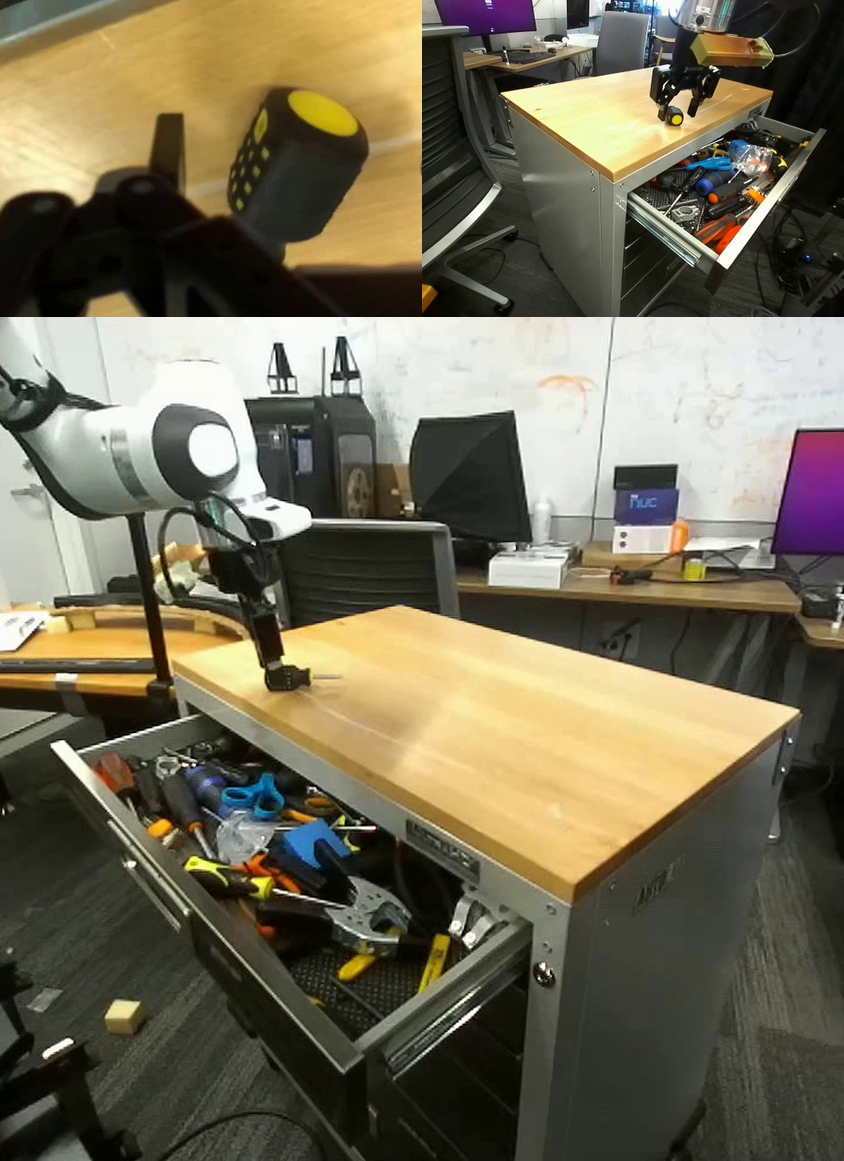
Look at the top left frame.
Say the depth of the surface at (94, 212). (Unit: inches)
4.4 in
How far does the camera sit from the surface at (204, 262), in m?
0.086 m
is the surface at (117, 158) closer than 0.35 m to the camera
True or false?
true
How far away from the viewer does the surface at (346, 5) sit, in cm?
17.2 cm
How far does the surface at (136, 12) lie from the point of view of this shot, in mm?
177 mm
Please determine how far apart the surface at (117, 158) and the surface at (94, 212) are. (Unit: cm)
9.8 cm
